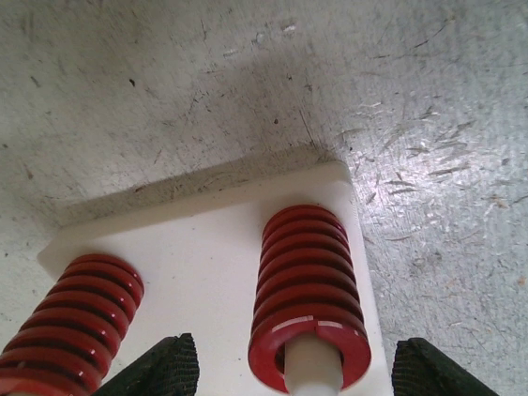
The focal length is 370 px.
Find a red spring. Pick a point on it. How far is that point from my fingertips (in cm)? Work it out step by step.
Where the fingertips would meet: pixel (299, 358), depth ≈ 9.5 cm
Red spring: pixel (60, 354), depth ≈ 9.9 cm
Ahead = object depth - fingertip depth = 9.9 - 9.5 = 0.4 cm
Right of the fingertips ≈ -6.6 cm
Down from the fingertips ≈ 0.1 cm
Total distance = sqrt(ahead^2 + right^2 + down^2) = sqrt(0.4^2 + (-6.6)^2 + 0.1^2) = 6.6 cm
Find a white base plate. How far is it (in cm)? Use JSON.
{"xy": [193, 248], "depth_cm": 13.3}
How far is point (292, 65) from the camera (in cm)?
11.1
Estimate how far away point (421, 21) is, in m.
0.104
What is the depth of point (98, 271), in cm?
12.7
